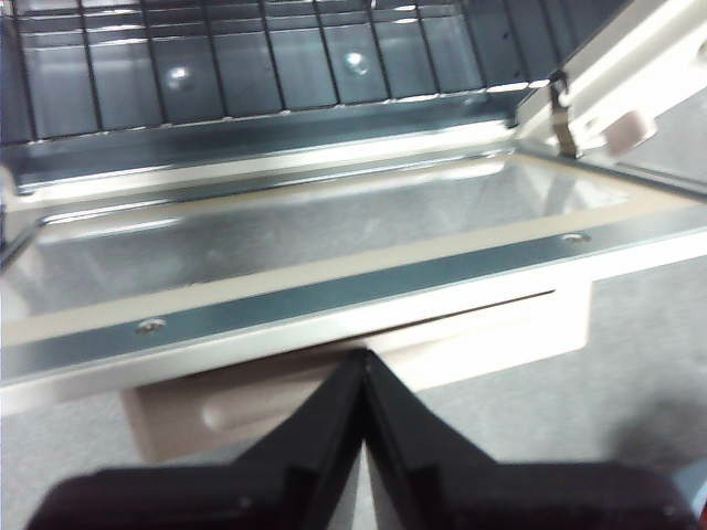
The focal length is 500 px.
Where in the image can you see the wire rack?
(265,55)

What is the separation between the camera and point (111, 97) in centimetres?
25.2

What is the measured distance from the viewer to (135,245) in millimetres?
218

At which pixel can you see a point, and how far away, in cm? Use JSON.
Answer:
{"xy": [362, 357], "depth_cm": 12.5}

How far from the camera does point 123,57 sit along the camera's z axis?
0.258 meters

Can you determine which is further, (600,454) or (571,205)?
(600,454)

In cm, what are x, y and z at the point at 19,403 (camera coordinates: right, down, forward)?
(-7.5, 3.0, 11.1)

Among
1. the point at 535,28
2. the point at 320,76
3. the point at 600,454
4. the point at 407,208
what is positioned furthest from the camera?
the point at 600,454

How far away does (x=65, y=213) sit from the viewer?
0.777 ft

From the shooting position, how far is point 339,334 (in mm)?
127

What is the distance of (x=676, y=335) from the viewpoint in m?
0.346

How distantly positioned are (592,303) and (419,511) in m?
0.310

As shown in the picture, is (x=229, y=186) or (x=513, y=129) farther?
(x=513, y=129)

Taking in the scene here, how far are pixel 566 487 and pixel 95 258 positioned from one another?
20.3 centimetres

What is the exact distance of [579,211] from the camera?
0.180 metres

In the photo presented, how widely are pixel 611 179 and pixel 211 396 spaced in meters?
0.180

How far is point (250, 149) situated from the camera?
0.263 metres

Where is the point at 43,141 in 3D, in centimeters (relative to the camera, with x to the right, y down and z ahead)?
(-15.3, -6.0, 24.2)

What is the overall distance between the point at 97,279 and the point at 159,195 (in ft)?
0.242
